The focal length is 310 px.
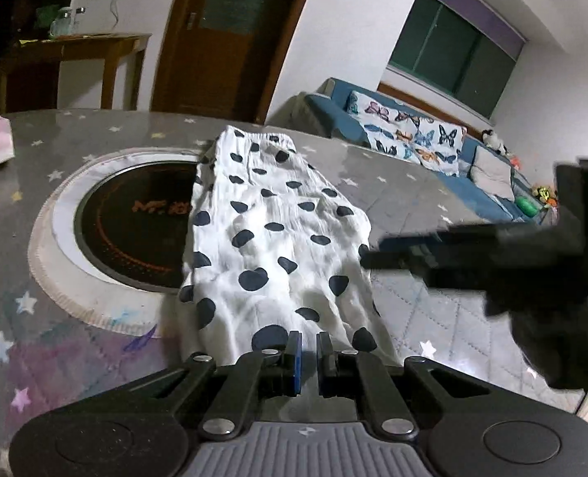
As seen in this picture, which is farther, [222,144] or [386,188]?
[386,188]

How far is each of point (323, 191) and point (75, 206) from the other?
0.30 meters

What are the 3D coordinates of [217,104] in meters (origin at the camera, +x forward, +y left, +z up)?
(2.246, 0.615, 1.088)

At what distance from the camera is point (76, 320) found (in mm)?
168

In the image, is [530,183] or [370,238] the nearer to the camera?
[370,238]

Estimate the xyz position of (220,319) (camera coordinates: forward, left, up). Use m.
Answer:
(0.173, 0.044, -0.047)

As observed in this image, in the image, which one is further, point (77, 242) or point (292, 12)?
point (292, 12)

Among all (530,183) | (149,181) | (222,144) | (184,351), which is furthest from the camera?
(530,183)

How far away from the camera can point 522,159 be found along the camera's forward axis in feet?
8.97

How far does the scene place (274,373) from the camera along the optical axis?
98mm

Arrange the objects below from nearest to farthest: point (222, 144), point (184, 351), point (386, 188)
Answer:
point (184, 351)
point (222, 144)
point (386, 188)

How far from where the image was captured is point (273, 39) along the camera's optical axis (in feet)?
6.55

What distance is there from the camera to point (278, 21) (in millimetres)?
1910

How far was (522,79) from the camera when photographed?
8.597ft

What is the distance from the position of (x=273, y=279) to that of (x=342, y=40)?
2.27 m

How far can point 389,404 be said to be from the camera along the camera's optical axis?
0.06 metres

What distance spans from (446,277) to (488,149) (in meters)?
3.13

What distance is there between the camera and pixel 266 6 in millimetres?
1822

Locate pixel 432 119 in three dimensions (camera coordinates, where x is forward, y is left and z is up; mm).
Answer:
(2223, -1131, 1015)

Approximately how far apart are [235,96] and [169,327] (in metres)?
2.41

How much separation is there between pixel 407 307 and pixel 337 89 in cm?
209.8

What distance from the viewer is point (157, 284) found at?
222mm

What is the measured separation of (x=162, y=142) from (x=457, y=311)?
0.46 m
